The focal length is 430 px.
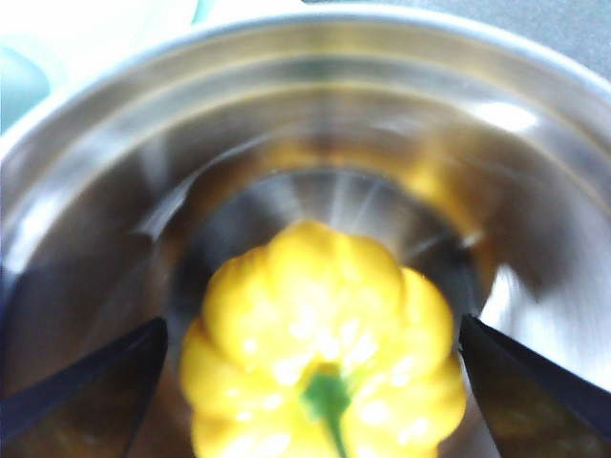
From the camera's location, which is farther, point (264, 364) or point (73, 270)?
point (73, 270)

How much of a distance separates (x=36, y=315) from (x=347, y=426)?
3.34 inches

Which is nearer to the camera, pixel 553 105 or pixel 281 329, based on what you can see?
pixel 281 329

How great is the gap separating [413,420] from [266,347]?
3.9 cm

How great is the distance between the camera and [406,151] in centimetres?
16.3

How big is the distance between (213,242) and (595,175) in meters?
0.137

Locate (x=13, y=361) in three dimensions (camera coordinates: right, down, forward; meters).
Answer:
(-0.074, 0.033, 0.107)

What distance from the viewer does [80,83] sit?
9.8 cm

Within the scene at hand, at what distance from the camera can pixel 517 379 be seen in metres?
0.093

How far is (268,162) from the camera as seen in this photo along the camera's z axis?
0.167m

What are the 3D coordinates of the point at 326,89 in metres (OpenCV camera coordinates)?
(0.004, -0.042, 0.132)

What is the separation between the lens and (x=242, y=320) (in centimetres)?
10.1

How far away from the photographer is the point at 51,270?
0.382 ft

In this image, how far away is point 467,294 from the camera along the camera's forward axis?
17.8 centimetres

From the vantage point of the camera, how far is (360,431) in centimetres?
10.2

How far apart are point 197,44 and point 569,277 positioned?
0.141 m

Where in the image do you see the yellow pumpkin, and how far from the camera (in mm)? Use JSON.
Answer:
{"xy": [325, 334], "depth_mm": 99}

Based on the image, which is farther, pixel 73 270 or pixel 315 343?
pixel 73 270
